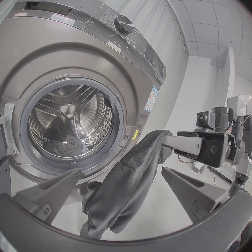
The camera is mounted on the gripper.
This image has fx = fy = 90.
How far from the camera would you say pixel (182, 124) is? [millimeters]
2167
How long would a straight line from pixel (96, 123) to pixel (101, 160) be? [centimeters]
29.9
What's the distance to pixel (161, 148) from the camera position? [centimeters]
11.3
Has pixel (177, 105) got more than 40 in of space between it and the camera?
yes
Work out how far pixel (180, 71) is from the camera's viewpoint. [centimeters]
180.2
